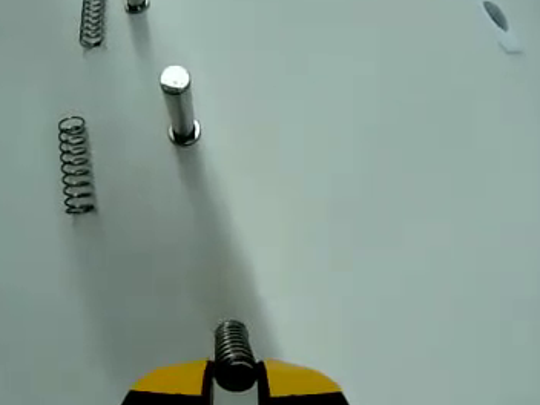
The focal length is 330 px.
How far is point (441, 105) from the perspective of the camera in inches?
8.06

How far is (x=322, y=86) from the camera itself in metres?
0.187

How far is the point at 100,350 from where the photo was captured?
141 mm

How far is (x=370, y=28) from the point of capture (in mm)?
204

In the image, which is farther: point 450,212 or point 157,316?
point 450,212

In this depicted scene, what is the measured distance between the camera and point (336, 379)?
0.163 m

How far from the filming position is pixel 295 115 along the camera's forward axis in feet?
0.592

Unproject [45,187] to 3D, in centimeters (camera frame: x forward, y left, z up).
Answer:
(14.8, 12.3, 0.9)

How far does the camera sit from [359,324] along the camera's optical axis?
6.69 inches

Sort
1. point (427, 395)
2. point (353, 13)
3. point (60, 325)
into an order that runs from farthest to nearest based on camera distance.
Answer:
point (353, 13) > point (427, 395) > point (60, 325)

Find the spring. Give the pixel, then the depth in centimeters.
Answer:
(232, 356), 11.3 centimeters

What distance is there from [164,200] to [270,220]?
0.183ft

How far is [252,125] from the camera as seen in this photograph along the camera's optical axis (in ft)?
0.574

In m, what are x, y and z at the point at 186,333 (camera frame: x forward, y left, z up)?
(0.152, 0.042, -0.067)

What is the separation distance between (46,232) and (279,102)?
150mm

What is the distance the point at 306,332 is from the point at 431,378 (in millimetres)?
102

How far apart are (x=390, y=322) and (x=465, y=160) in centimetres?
12.5

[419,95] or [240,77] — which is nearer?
[240,77]
